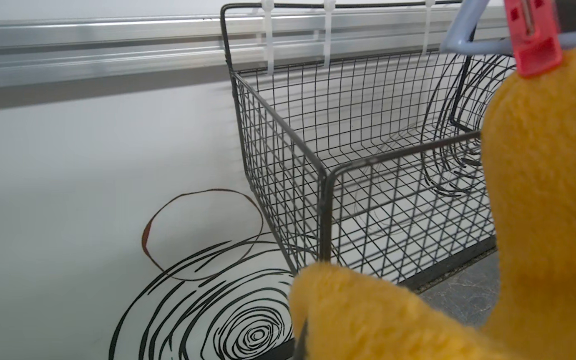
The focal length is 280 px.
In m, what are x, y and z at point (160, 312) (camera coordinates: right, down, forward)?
(-0.142, 0.142, 0.352)

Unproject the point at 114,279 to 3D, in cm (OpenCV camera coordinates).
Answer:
(-16.9, 9.2, 31.2)

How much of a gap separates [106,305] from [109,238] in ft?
0.262

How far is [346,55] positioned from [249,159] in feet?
0.395

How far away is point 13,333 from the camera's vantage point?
299mm

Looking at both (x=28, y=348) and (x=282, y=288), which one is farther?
(x=282, y=288)

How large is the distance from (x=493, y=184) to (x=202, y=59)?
188 mm

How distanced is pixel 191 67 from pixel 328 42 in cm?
10.5

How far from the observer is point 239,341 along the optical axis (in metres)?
0.421

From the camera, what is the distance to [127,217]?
285mm

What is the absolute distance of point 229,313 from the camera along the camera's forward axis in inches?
15.52

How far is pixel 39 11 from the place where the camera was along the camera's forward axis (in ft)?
0.628

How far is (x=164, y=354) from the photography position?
38.1 centimetres

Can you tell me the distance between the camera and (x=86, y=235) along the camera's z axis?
27.9cm

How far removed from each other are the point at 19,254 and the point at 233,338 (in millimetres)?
256

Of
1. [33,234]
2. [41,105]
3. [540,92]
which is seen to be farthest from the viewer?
[33,234]

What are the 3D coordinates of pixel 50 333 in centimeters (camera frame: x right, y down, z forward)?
(-22.6, 13.8, 31.3)

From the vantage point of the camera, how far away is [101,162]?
0.253 m

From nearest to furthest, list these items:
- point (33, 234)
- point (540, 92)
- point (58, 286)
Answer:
point (540, 92) < point (33, 234) < point (58, 286)

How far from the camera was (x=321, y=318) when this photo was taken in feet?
0.257

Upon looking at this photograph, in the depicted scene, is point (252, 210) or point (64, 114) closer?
point (64, 114)

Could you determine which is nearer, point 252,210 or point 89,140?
point 89,140

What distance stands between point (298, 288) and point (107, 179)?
22.8 cm
